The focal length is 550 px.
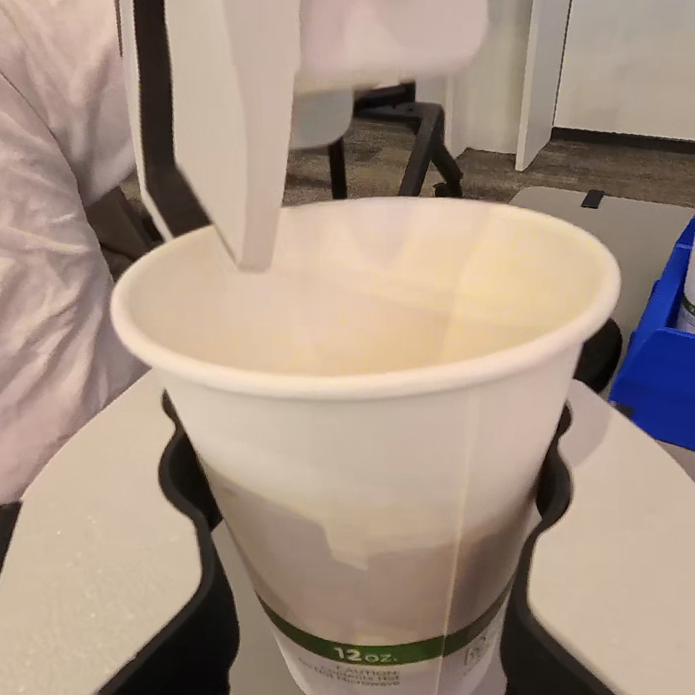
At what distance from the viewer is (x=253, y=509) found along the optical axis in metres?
0.092

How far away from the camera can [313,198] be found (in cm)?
253.9

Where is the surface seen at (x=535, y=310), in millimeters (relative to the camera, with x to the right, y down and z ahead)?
(39, -7, 116)

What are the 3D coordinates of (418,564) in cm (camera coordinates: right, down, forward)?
(1.2, 3.8, 9.1)

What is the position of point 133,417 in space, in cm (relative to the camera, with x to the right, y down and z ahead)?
(-4.0, 1.4, 10.5)

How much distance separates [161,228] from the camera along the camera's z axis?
0.459 feet

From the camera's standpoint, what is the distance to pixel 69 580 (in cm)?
7.1

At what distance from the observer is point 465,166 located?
2769 millimetres

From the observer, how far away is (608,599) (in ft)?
0.219

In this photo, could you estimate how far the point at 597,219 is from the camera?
0.652 meters

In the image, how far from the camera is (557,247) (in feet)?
0.363

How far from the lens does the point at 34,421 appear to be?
38.4 centimetres

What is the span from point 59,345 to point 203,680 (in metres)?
0.376
